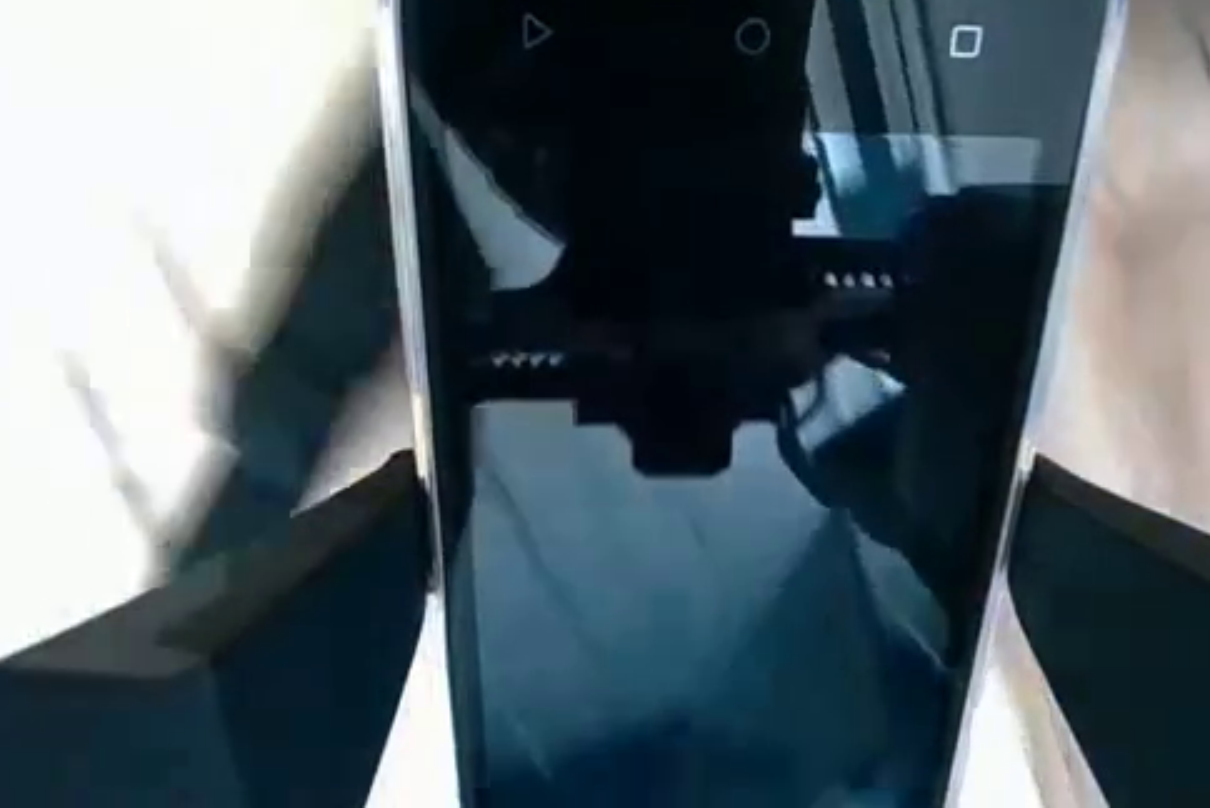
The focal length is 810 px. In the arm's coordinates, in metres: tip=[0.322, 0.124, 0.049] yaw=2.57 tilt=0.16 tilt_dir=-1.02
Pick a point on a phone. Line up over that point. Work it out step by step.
Phone: at (726, 333)
Spot straight below the gripper: (724, 498)
Offset right in the image ≈ -0.001 m
Offset up in the image ≈ 0.027 m
Image right, in the arm's axes = (cos(yaw), sin(yaw)) = (cos(2.57), sin(2.57)) = (-0.841, 0.541)
Image up, in the arm's axes = (-sin(yaw), cos(yaw)) = (-0.541, -0.841)
Move = offset right × image right + offset up × image up = -0.001 × (-0.841, 0.541) + 0.027 × (-0.541, -0.841) = (-0.014, -0.023) m
New position = tip + move = (0.322, 0.124) + (-0.014, -0.023) = (0.308, 0.101) m
Distance to move = √((-0.014)² + (-0.023)²) = 0.027 m
Lined up before moving (within 0.02 m)? 0.027 ≥ 0.02, so no
